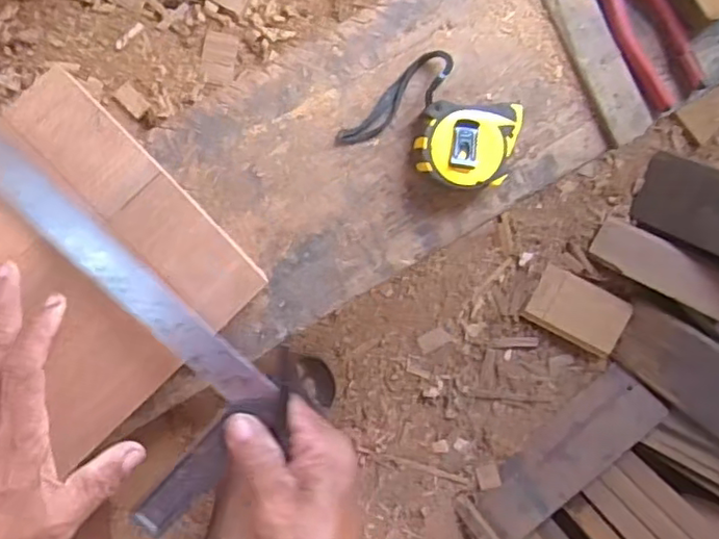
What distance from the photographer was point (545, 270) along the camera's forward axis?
109.5 cm

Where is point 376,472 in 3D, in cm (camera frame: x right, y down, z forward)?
(2.8, 35.5, 115.1)

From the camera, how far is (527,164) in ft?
1.634

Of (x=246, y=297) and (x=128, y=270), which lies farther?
(x=246, y=297)

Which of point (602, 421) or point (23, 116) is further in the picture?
point (602, 421)

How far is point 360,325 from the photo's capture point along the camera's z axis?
43.66 inches

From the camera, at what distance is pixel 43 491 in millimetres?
383

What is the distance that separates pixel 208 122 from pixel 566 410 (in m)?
0.914

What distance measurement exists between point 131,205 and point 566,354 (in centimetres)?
90.9

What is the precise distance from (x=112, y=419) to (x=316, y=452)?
146mm

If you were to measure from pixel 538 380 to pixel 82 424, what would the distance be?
2.919 ft

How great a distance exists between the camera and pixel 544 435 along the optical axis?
1.163 m

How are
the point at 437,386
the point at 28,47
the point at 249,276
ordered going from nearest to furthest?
the point at 249,276 → the point at 28,47 → the point at 437,386

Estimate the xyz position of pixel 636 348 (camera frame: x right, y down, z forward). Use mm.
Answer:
(464, 131, 1121)

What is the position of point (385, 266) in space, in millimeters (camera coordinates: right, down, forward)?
(19, -2, 490)

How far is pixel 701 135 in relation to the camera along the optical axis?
1.058 metres

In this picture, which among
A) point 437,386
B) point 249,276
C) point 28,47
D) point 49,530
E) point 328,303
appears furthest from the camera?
point 437,386

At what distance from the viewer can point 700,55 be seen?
51.2cm

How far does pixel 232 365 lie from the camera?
41.3cm

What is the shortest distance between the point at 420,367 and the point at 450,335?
76 millimetres

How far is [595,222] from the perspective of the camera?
42.61 inches

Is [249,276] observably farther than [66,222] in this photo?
Yes

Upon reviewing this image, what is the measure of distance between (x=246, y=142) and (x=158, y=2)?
0.524 m
